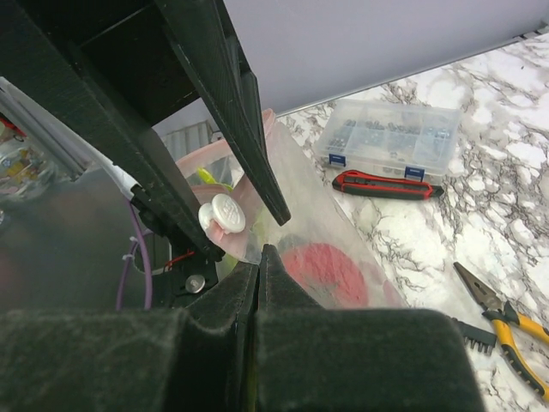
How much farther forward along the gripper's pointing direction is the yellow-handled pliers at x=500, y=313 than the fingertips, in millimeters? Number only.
67
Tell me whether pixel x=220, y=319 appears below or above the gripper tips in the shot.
below
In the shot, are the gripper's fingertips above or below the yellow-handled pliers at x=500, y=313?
above
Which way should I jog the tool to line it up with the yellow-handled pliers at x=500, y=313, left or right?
right
